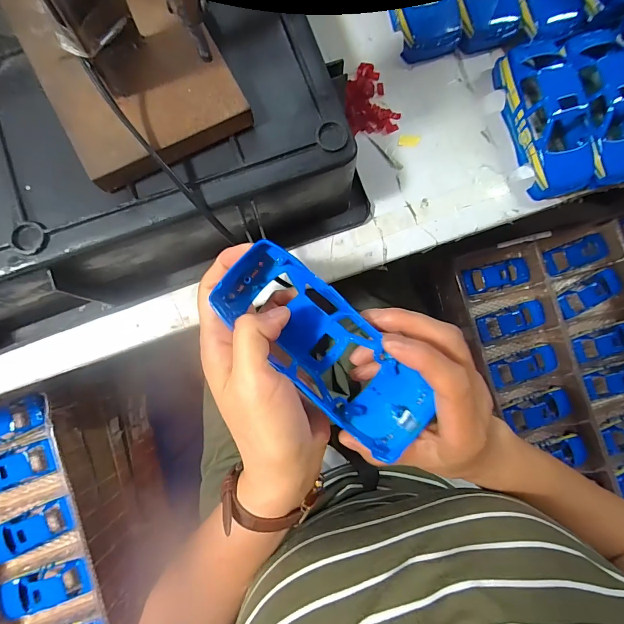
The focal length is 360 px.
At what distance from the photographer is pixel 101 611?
1.510 ft

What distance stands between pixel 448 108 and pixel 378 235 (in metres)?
0.14

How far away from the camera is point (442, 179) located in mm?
325

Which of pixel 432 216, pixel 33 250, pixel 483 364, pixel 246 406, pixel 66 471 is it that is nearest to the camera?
pixel 246 406

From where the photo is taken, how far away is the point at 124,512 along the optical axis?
55.8 cm

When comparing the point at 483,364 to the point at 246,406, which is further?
the point at 483,364

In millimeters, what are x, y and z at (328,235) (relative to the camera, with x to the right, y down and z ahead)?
(15, -67, 315)

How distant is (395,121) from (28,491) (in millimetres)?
669

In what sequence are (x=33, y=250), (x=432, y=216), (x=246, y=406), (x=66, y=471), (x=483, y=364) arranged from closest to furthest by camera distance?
1. (x=246, y=406)
2. (x=33, y=250)
3. (x=432, y=216)
4. (x=66, y=471)
5. (x=483, y=364)

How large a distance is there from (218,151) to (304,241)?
10.4 centimetres

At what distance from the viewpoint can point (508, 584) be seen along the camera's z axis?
18.9 centimetres

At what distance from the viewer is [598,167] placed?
0.31 metres

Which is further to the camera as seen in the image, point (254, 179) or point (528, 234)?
point (528, 234)

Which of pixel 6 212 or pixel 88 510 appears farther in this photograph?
pixel 88 510

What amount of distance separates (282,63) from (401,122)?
0.449 ft

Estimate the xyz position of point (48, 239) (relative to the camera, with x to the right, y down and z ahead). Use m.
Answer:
(-0.156, -0.043, 0.213)

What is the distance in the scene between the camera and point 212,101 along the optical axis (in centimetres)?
21.1

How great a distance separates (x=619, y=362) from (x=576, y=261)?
7.70 inches

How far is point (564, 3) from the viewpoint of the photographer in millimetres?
329

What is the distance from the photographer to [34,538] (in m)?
0.47

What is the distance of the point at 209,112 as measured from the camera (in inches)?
8.26

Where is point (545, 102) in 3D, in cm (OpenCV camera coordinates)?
(19.3, -17.3, 29.7)

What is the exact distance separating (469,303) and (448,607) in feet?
1.65
